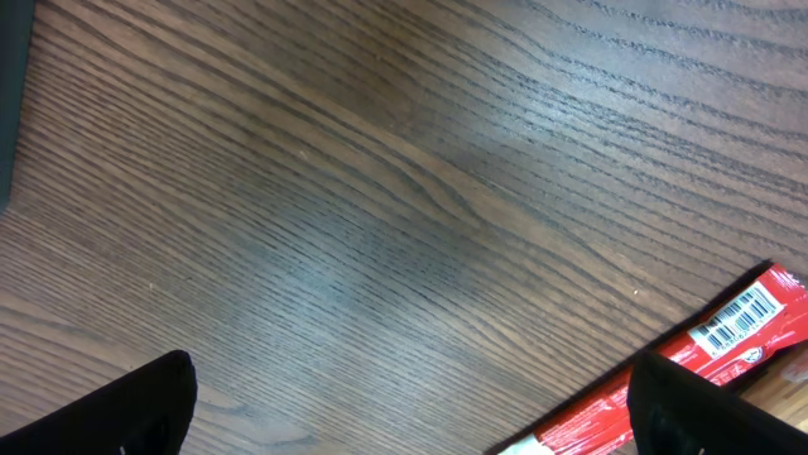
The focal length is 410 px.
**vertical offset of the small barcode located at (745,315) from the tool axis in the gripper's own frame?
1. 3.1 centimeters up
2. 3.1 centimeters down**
2.

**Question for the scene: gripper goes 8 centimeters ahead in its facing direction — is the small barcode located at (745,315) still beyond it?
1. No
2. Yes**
1.

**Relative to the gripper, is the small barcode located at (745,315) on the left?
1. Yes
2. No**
2.

